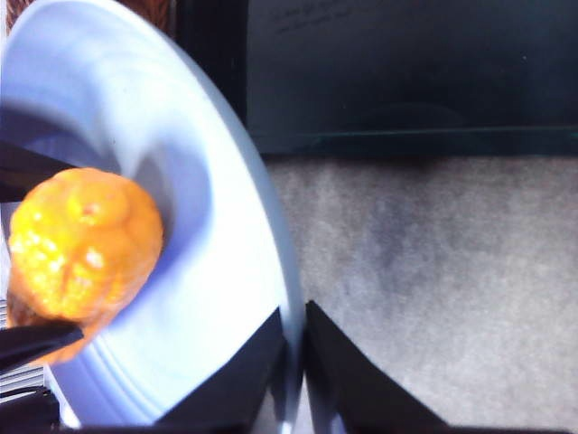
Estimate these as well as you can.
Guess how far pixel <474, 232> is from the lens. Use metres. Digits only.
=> 0.163
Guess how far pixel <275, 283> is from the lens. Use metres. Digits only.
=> 0.092
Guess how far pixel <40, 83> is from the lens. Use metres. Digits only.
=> 0.157
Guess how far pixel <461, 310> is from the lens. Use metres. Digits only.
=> 0.168
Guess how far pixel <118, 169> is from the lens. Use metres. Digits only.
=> 0.158
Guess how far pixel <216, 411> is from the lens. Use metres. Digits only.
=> 0.069
